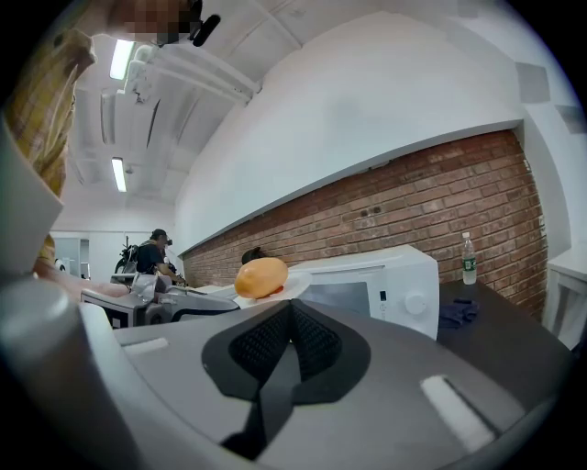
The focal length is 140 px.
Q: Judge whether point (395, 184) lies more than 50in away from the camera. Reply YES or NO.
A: NO
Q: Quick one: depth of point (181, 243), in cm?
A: 281.6
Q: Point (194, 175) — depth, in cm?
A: 218.9
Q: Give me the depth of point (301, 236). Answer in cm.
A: 95.0
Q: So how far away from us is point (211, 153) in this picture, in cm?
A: 171.8
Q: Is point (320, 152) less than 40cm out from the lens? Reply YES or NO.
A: NO
